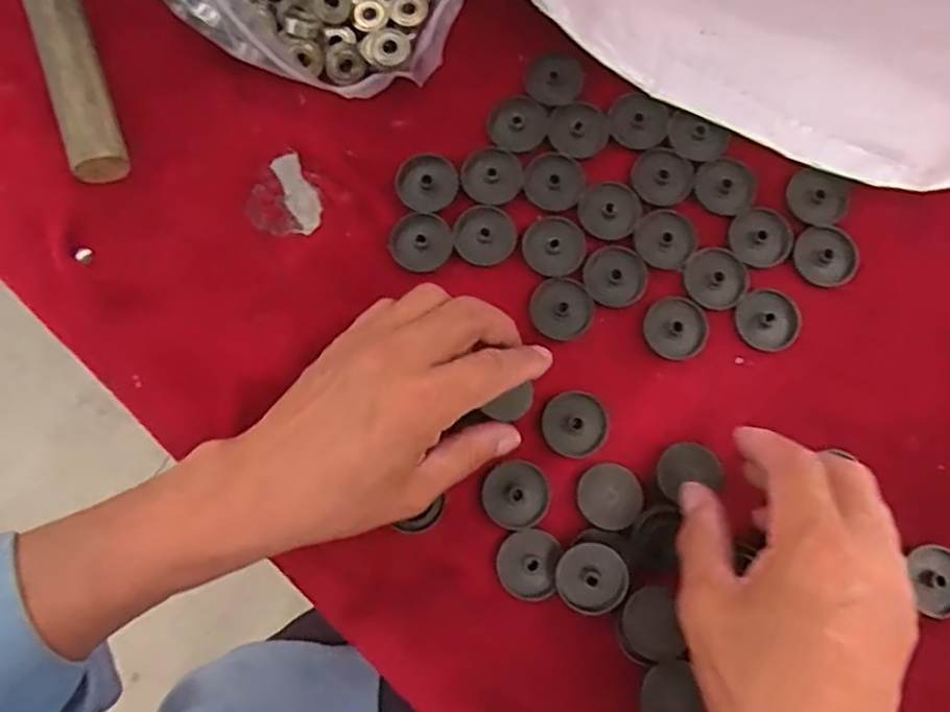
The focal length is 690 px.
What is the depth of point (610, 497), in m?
0.340
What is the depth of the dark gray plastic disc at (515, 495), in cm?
34.5
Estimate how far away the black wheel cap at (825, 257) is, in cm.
36.9
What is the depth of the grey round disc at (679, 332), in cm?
36.2
